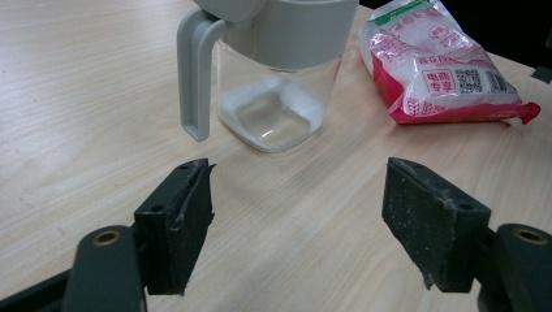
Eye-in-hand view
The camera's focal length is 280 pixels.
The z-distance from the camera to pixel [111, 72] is 254 mm.
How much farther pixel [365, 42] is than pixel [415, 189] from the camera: 214 mm.
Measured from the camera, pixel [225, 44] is 169 mm away.
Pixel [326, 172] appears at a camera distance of 198 mm.
